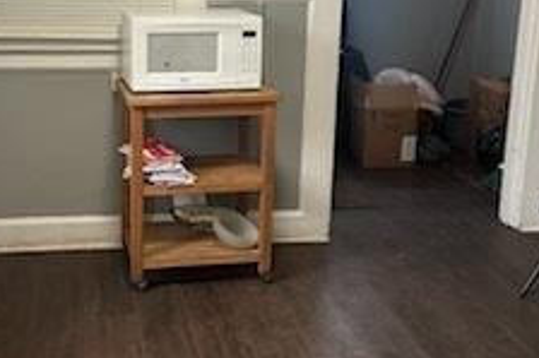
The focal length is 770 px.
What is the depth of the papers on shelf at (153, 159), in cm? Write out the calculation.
Opposite edges: (122, 171), (196, 176)
Real size ≈ 29.8 cm
Size in the image = √((196 − 122)² + (176 − 171)²) = 74 px
Depth = focal length × real size / size in the image = 770 × 29.8 / 74 = 310.1 cm
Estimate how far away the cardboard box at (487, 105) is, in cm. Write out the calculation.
Opposite edges: (488, 75), (488, 134)
Real size ≈ 36.4 cm
Size in the image = 134 − 75 = 59 px
Depth = focal length × real size / size in the image = 770 × 36.4 / 59 = 475.1 cm
